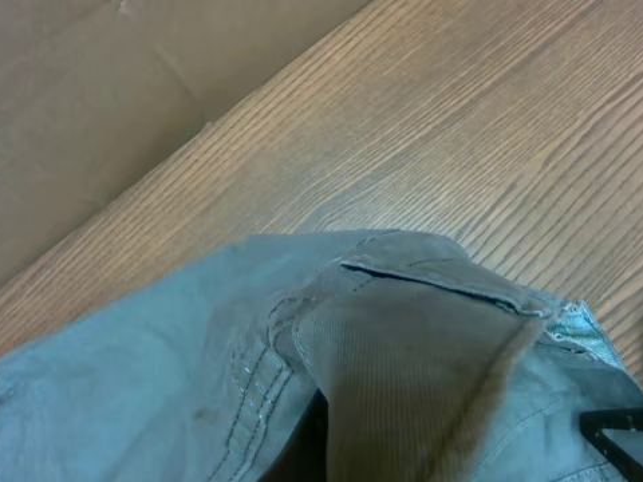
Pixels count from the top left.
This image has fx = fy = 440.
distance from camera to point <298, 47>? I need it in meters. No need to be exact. 0.47 meters.
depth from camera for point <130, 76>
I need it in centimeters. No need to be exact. 39 centimeters.
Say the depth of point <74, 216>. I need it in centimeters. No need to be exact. 46 centimeters.
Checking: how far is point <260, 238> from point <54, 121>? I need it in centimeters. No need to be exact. 19 centimeters.
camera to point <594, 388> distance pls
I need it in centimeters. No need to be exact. 27 centimeters.
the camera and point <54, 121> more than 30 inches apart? No.
